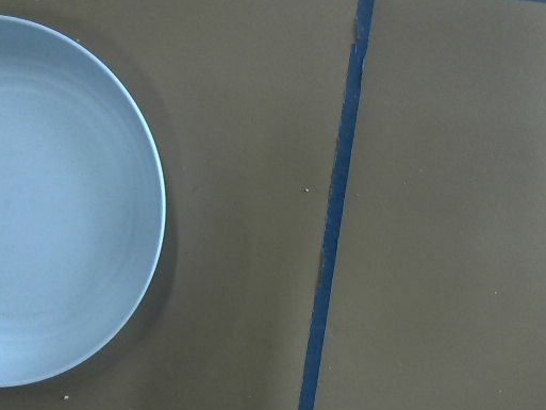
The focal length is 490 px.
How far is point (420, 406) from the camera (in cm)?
32.1
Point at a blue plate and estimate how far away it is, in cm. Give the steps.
Pixel: (75, 205)
Edge pixels: (74, 43), (74, 365)
Size in the image = 365 - 43 = 322 px
True size: about 19.7 cm
Distance = focal length * true size / size in the image = 490 * 19.7 / 322 = 30.0 cm
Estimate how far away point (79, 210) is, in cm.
31.9
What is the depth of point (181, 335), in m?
0.326
